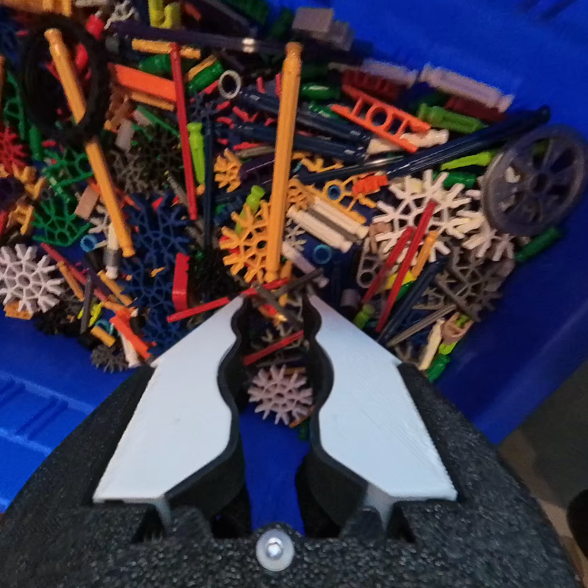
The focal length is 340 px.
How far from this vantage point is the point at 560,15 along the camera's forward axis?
0.293ft

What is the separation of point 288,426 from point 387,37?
0.612ft

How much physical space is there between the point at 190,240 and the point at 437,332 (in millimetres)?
129

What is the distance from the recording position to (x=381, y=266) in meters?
0.156

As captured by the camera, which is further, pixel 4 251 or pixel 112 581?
pixel 4 251

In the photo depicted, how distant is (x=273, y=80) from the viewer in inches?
5.84

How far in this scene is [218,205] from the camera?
0.531ft

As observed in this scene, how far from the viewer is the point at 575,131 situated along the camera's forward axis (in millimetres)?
130

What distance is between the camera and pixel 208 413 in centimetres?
7.6

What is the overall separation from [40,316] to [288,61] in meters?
0.187

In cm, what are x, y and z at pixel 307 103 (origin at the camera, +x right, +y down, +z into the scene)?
(0.5, -7.5, 14.8)

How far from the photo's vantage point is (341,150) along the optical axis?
0.470ft

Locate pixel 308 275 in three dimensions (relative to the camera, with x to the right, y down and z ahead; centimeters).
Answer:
(0.6, -0.7, 16.5)

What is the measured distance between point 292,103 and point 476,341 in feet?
0.425

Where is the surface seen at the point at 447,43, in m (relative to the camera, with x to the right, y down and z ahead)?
(0.047, -0.077, 0.118)

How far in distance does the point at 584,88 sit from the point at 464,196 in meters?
0.044

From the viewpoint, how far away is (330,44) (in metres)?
0.137

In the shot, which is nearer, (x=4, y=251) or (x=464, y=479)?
(x=464, y=479)

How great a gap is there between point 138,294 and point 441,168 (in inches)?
6.16

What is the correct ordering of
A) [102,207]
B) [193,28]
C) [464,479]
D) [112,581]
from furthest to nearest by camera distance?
[102,207]
[193,28]
[464,479]
[112,581]

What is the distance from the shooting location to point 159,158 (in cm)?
15.4

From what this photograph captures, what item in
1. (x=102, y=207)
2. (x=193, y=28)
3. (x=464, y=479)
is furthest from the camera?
(x=102, y=207)

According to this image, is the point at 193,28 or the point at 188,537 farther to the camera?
the point at 193,28
